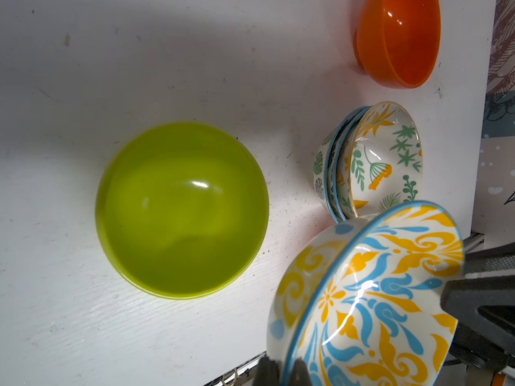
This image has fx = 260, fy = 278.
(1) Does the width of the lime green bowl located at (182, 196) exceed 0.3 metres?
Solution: no
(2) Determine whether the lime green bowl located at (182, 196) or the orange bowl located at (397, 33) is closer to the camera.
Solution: the lime green bowl
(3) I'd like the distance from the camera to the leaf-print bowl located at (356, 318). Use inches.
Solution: roughly 6.3 inches
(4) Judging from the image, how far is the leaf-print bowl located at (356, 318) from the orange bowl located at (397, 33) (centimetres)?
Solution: roughly 32.0 centimetres
